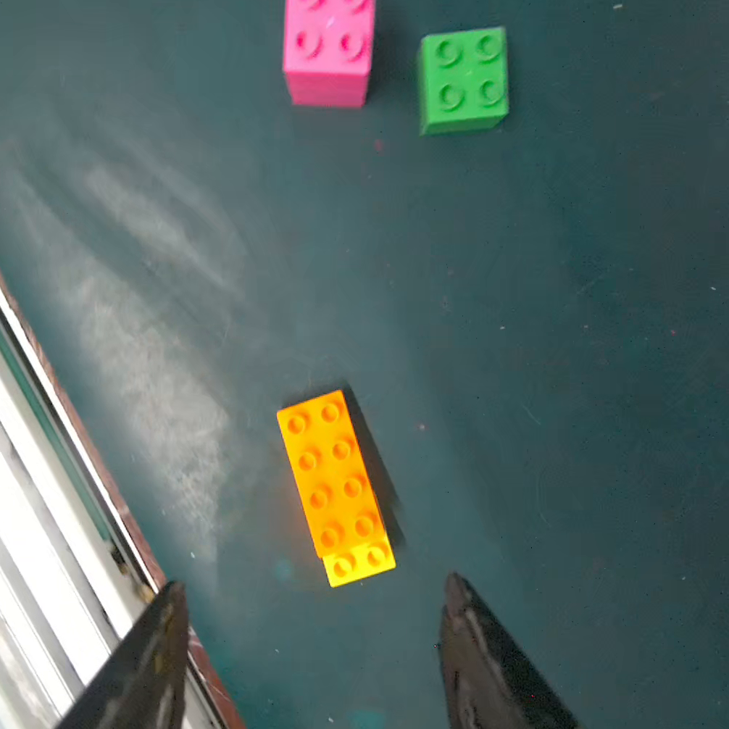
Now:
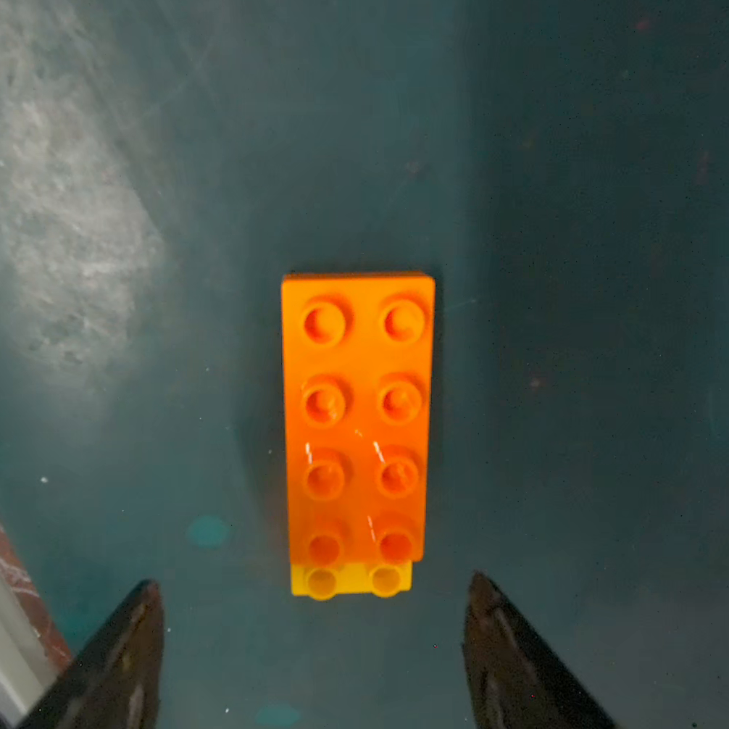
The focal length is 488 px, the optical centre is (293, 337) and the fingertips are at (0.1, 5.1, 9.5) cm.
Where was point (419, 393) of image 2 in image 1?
[349, 444]
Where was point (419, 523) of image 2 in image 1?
[374, 511]
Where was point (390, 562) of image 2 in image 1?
[368, 542]
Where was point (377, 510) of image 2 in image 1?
[348, 509]
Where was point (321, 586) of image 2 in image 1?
[343, 574]
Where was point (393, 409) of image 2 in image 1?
[339, 455]
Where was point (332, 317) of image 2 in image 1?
[299, 420]
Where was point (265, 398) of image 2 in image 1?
[285, 473]
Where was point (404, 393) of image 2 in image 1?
[342, 445]
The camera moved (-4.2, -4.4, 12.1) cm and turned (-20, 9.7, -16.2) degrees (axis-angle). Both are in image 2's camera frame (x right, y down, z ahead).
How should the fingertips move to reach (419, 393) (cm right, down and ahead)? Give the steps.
Match in image 1: (349, 444)
Lens distortion: small
With the camera's turn undone = (349, 444) rotated by (20, -9.7, 16.2) degrees = (259, 273)
Disparity in x = 259 − 419 = -160 px
Pixels from centre = 259 − 293 = -34 px
Depth = (focal length × move right − pixels from centre × move ahead) / disparity = (488 × (-4.2) − (-34) × 12.1) / (-160) = (-2049.6 − (-411.4)) / (-160) = -1638.2 / (-160) = 10.2 cm
Right of the camera = (x − centre x) × depth / focal length = (419 − 293) × 10.2 / 488 = 2.6 cm
Down from the camera = (y − centre y) × depth / focal length = (393 − 337) × 10.2 / 488 = 1.2 cm
From the fingertips = (right, down, depth) − fingertips = (2.6, 1.2, 10.2) − (0.1, 5.1, 9.5) = (2.5, -3.9, 0.7) cm
Between the fingers? no
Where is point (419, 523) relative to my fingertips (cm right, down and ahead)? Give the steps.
Match in image 1: (374, 511)
Lens distortion: small
With the camera's turn undone = (374, 511) rotated by (20, -9.7, 16.2) degrees = (264, 338)
Disparity in y = 338 − 523 = -185 px
Pixels from centre = 338 − 337 = 1 px
Depth = (focal length × move down − pixels from centre × move ahead) / disparity = (488 × (-4.4) − 1 × 12.1) / (-185) = (-2147.2 − 12.1) / (-185) = -2159.3 / (-185) = 11.7 cm
Right of the camera ≈ 3.0 cm
Down from the camera ≈ 4.2 cm
From the fingertips = (right, down, depth) − fingertips = (3.0, 4.2, 11.7) − (0.1, 5.1, 9.5) = (2.9, -0.9, 2.2) cm
Between the fingers? no
